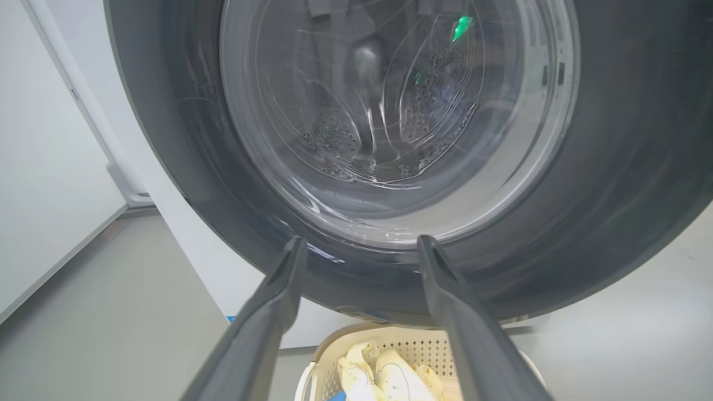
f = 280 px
Prompt: Range to the point at (x=68, y=258), in mm? Format: JSON
Response: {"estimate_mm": 841}

Prompt: How far from the camera would you say the point at (x=148, y=258) is, in mm? Format: JSON
Response: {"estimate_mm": 885}

Prompt: Which of the point at (x=76, y=53) and the point at (x=626, y=373) is at the greater distance from the camera? Format: JSON
Response: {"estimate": "point at (x=626, y=373)"}

